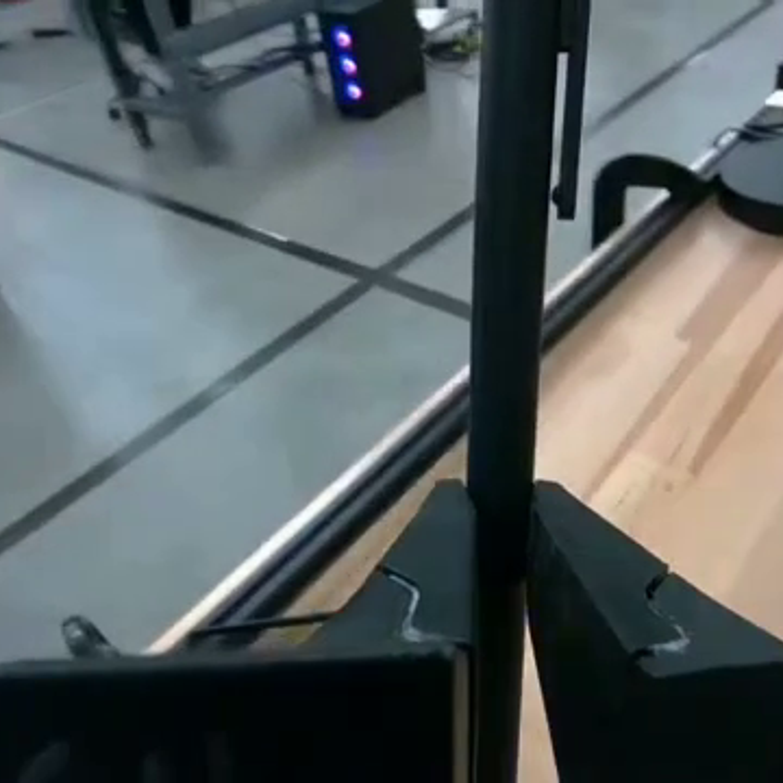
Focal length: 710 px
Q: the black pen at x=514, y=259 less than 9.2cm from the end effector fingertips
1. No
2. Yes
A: 2
